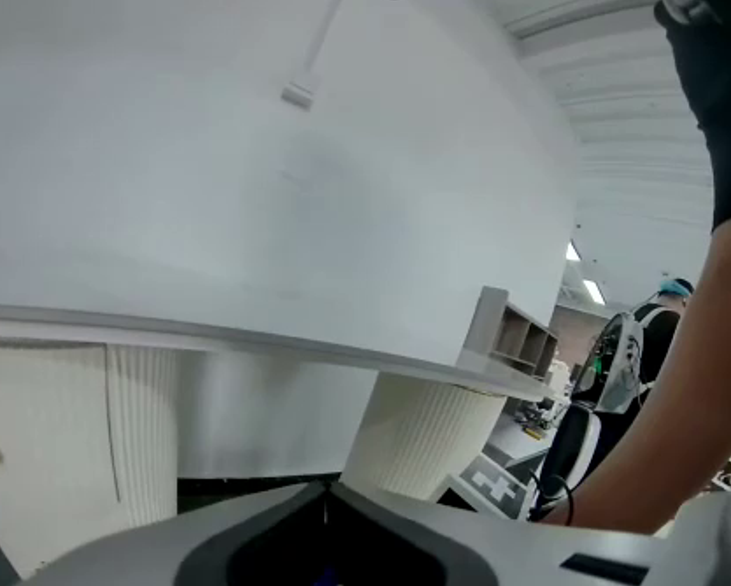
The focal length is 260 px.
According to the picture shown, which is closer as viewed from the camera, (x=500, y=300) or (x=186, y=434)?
(x=186, y=434)

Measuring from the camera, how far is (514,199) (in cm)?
125.2

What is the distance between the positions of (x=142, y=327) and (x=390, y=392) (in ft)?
1.536

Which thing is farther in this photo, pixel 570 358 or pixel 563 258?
pixel 570 358

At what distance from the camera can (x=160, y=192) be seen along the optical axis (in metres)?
0.520

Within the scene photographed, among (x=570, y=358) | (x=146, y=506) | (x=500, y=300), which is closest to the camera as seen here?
(x=146, y=506)

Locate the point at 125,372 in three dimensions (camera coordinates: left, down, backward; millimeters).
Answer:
(254, 73, -204)

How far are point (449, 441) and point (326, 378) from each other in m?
0.503

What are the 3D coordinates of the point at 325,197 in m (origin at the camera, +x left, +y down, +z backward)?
(0.108, -0.273, -0.749)

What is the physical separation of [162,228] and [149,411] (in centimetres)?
47.1

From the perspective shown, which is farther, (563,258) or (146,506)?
(563,258)

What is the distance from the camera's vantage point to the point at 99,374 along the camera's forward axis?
0.174 meters

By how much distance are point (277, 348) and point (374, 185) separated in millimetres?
740

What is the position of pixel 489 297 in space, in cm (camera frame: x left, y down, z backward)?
(-54.4, 0.5, -114.5)

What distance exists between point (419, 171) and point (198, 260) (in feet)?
2.476

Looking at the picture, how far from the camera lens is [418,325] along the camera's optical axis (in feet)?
3.287

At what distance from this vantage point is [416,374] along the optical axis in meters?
0.296

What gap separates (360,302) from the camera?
85.0cm

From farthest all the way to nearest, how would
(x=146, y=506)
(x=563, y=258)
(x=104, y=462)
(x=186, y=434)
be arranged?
(x=563, y=258), (x=186, y=434), (x=146, y=506), (x=104, y=462)

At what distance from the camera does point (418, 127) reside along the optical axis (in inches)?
35.27

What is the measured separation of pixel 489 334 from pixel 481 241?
15.56 inches

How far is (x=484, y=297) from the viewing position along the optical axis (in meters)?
1.162

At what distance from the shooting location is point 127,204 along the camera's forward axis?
479 millimetres
